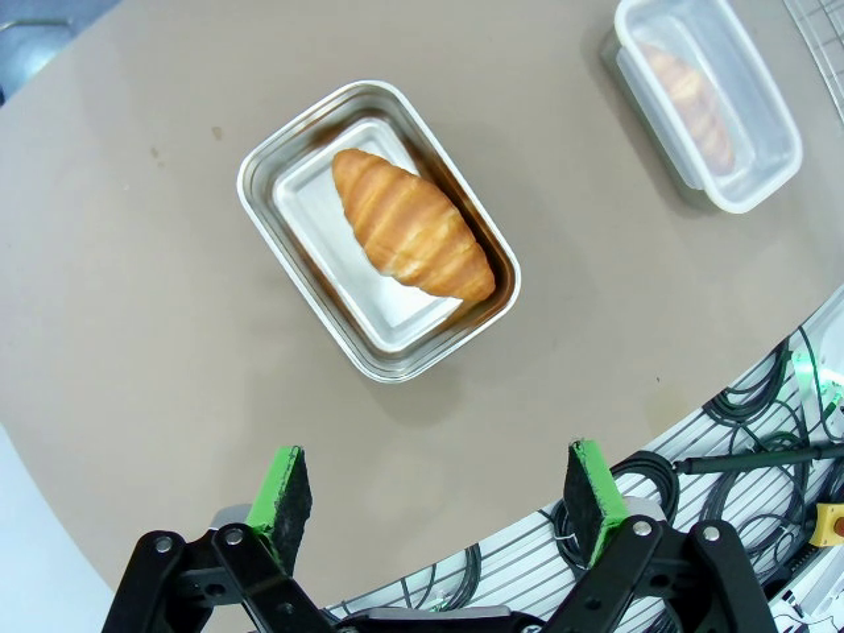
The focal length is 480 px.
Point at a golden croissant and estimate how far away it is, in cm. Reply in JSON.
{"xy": [412, 231], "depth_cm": 31.0}
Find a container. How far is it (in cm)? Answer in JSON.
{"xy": [393, 330], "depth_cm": 36.5}
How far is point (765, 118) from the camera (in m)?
0.319
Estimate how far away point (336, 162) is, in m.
0.323
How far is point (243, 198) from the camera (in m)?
0.310
